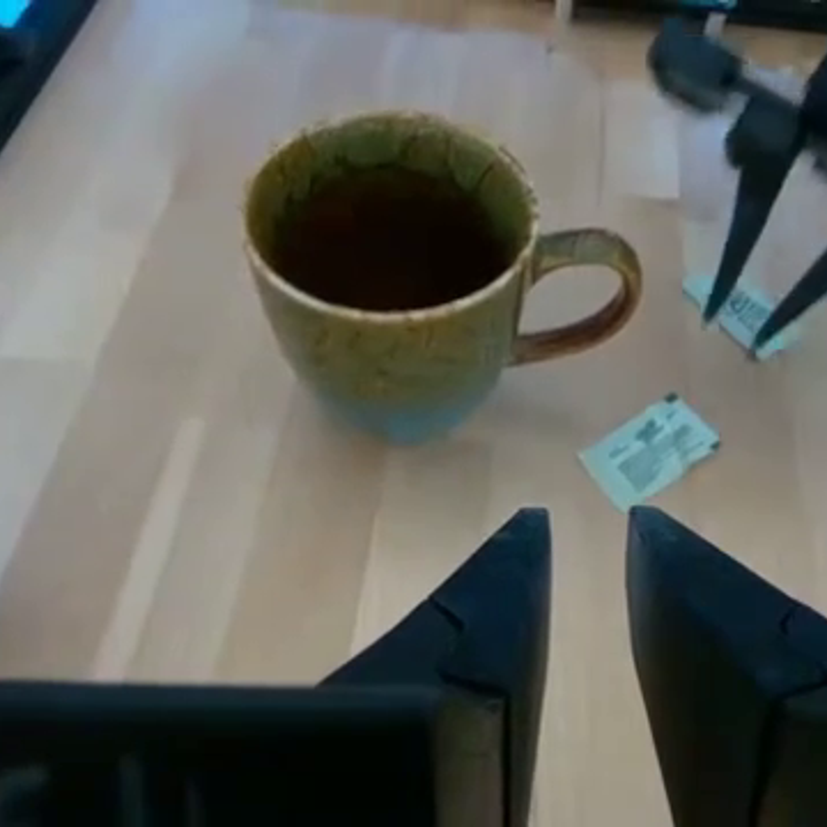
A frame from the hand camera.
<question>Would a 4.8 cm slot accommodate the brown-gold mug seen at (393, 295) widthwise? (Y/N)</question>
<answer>N</answer>
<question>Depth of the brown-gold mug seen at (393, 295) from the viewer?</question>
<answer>339 mm</answer>
